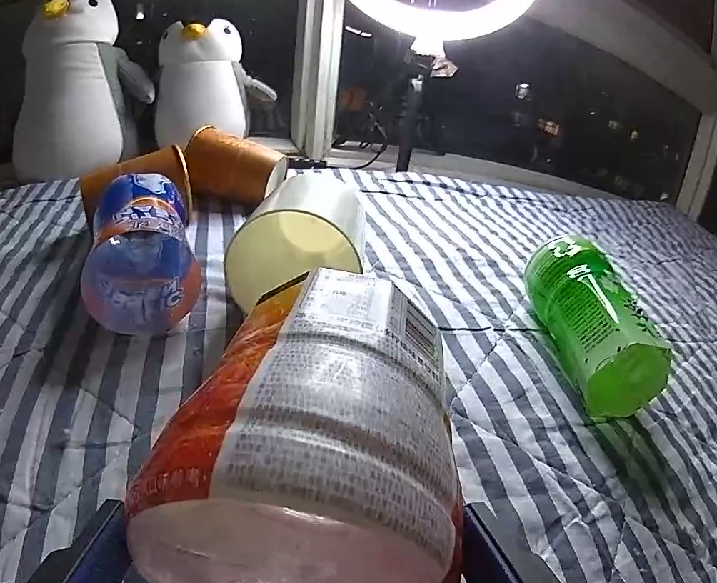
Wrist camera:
**Question:** Which of the white cup at 298,239 and the spot at pixel 101,556 is the camera farther from?
Options: the white cup at 298,239 | the spot at pixel 101,556
**Answer:** the white cup at 298,239

**Question:** Which of the spot at pixel 108,536 and the green cup at 598,324 is the camera farther from?
Options: the green cup at 598,324 | the spot at pixel 108,536
**Answer:** the green cup at 598,324

**Question:** Which of the spot at pixel 605,425 and the spot at pixel 417,32 is the camera farther from?
Options: the spot at pixel 417,32 | the spot at pixel 605,425
**Answer:** the spot at pixel 417,32

**Question:** Which of the spot at pixel 514,362 and the spot at pixel 376,529 is the camera farther from?
Options: the spot at pixel 514,362 | the spot at pixel 376,529
**Answer:** the spot at pixel 514,362

**Question:** How far does the spot at pixel 376,529 sit from the spot at pixel 108,536?
Options: 2.7 centimetres | 6.0 centimetres | 1.3 centimetres
**Answer:** 6.0 centimetres

**Question:** What's the spatial distance between the green cup at 598,324 and the spot at pixel 605,425?
Options: 5.6 centimetres | 3.0 centimetres
**Answer:** 5.6 centimetres

**Question:** Judge whether the spot at pixel 559,241 lies more than 40 centimetres away from the camera.
Options: No | Yes
**Answer:** No

**Question:** How much distance lies between the spot at pixel 559,241 and the white cup at 298,239, point to point?
Options: 27.2 centimetres | 11.3 centimetres | 7.3 centimetres | 17.6 centimetres
**Answer:** 17.6 centimetres

